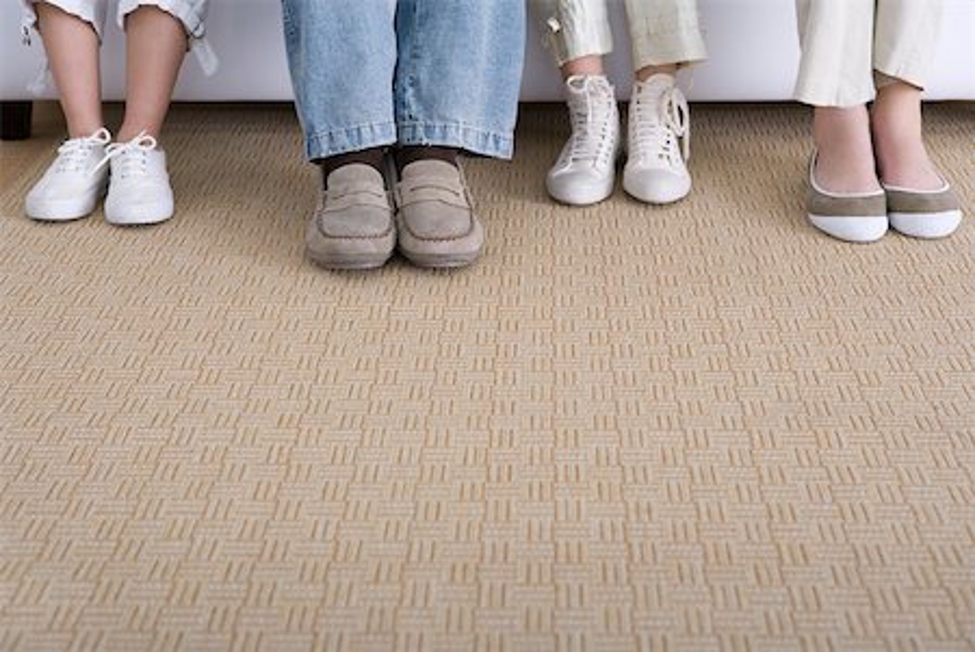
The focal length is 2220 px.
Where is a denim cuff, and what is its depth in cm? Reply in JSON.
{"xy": [458, 137], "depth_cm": 285.3}
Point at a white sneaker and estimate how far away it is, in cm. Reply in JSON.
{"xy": [588, 144], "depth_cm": 303.3}
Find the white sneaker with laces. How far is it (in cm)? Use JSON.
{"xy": [659, 141], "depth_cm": 303.6}
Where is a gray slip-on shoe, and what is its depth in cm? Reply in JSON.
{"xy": [436, 217], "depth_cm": 277.6}
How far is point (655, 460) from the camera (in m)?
2.362
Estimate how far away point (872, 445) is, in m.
2.387
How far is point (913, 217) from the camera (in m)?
2.875
